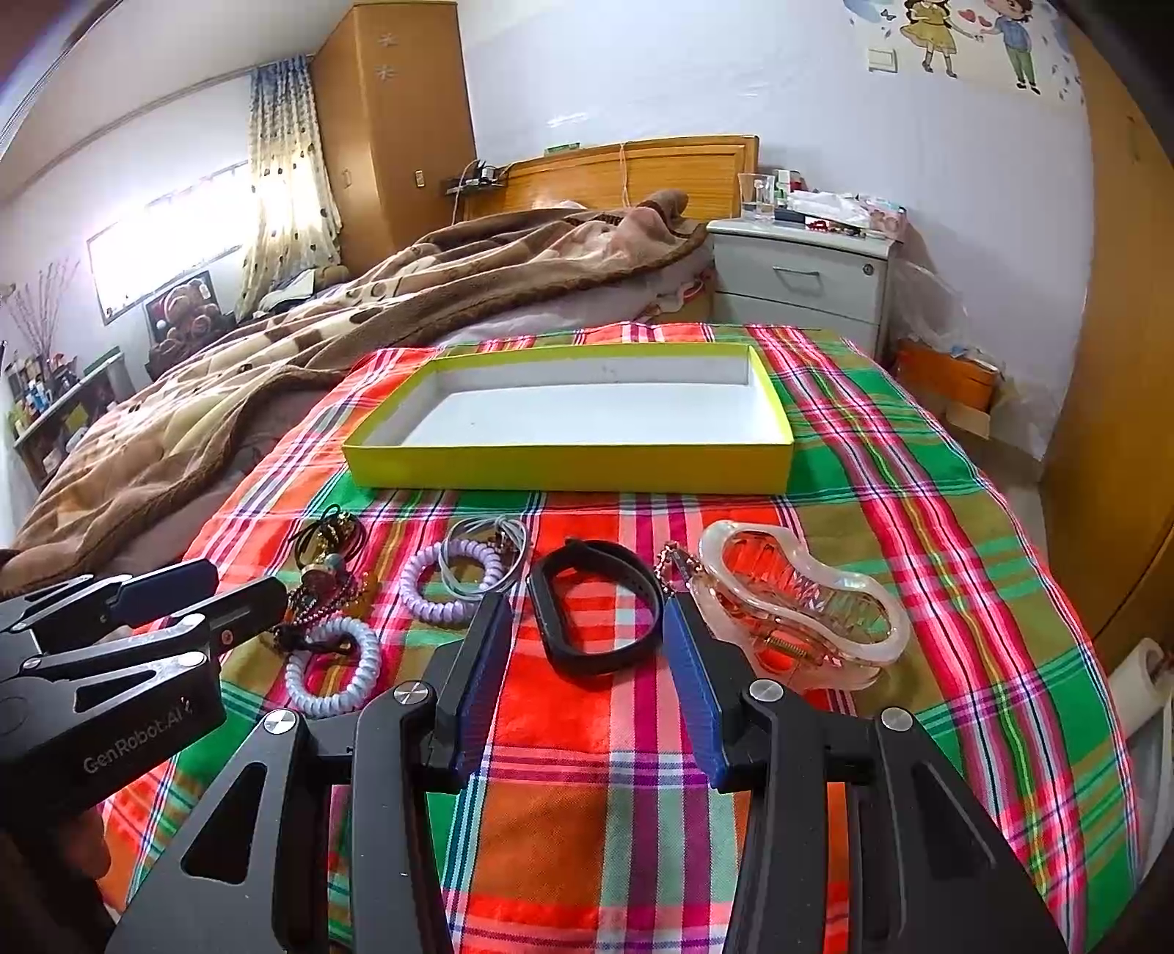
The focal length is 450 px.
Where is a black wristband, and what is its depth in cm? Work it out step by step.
Location: (601, 558)
Opposite edges: (537, 620), (659, 587)
Size in pixels = √((659 - 537)² + (620 - 587)²) = 126 px
Actual size ≈ 5.2 cm
Distance from the camera = focal length · actual size / size in pixels = 450 · 5.2 / 126 = 18.6 cm
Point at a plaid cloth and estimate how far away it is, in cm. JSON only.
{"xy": [588, 836], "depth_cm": 11.4}
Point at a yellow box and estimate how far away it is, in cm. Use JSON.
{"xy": [560, 415], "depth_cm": 32.9}
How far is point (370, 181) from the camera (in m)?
1.567
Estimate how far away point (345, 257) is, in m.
2.103
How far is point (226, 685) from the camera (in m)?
0.160
